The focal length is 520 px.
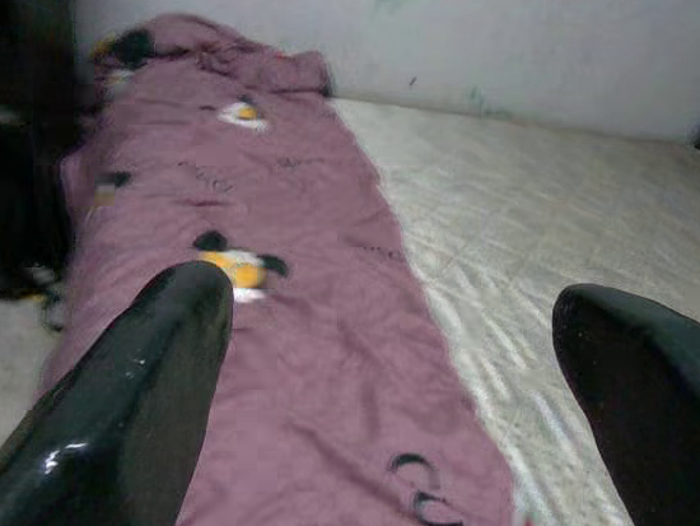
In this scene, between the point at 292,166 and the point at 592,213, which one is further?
the point at 592,213

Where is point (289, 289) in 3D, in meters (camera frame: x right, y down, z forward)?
(-0.075, 0.034, 0.646)

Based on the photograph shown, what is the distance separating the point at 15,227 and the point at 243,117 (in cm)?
47.4

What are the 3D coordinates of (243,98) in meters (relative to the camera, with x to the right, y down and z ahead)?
(-0.208, -0.321, 1.019)

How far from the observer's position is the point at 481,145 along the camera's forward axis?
49.28 inches

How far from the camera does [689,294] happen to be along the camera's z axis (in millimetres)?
883

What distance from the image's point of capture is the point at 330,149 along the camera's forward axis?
38.03 inches

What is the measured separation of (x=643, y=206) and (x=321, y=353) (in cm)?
95.3

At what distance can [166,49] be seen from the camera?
3.525ft

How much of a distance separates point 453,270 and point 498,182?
378mm

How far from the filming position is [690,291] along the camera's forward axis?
2.943ft

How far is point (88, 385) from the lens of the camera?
6.2cm

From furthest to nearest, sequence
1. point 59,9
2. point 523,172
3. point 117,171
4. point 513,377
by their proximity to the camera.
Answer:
point 523,172 → point 59,9 → point 117,171 → point 513,377

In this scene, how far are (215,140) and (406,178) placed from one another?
0.365 metres

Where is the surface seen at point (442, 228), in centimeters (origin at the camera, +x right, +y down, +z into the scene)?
(15.9, -5.9, 89.1)

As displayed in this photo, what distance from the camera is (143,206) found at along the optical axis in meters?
0.724

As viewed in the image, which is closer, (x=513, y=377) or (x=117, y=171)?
(x=513, y=377)

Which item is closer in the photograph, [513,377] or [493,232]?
[513,377]

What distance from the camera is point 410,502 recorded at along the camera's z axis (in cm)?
43.4

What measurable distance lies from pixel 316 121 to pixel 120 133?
36.4cm

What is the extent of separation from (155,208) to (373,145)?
1.723 feet

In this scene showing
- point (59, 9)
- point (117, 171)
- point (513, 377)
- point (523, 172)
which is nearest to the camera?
point (513, 377)

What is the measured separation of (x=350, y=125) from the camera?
1166 millimetres
